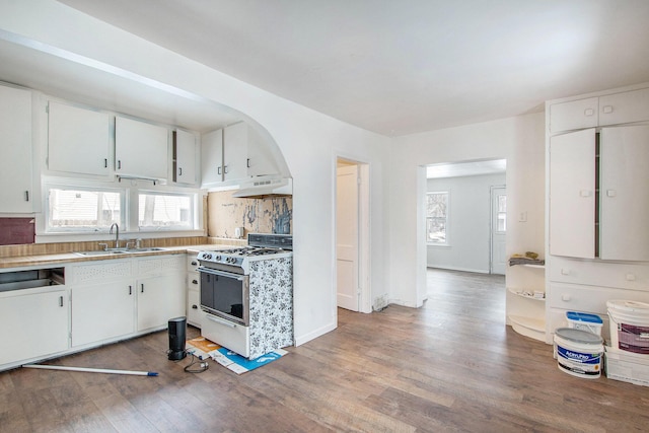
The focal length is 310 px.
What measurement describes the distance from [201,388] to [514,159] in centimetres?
409

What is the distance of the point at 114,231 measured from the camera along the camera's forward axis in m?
3.84

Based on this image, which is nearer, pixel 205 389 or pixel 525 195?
pixel 205 389

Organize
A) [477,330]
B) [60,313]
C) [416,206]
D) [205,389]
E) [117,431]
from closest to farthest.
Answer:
[117,431]
[205,389]
[60,313]
[477,330]
[416,206]

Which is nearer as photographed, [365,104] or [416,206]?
[365,104]

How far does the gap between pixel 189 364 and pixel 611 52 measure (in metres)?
4.20

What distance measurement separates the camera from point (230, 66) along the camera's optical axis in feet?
8.25

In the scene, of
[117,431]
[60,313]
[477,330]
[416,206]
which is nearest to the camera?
[117,431]

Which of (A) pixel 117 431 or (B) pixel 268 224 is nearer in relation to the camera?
(A) pixel 117 431

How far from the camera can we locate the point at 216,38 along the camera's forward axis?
6.91ft

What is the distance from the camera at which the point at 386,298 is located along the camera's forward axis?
474 centimetres

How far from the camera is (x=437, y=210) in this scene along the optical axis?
841 cm

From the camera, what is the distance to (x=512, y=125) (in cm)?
380

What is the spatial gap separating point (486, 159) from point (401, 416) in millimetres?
3277

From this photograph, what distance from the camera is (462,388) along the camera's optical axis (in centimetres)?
243

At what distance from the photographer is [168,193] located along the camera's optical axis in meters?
4.41

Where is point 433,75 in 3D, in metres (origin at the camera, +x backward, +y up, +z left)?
(-2.65, 1.19, -0.92)

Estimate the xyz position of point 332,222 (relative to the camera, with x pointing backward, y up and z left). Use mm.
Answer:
(-3688, -72, -90)

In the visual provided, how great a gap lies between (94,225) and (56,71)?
1.82 meters

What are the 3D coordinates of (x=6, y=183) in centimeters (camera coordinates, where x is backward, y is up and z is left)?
(-282, 30, 286)

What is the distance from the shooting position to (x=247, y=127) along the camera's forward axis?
368cm

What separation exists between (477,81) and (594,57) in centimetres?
80

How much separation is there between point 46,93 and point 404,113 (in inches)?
147
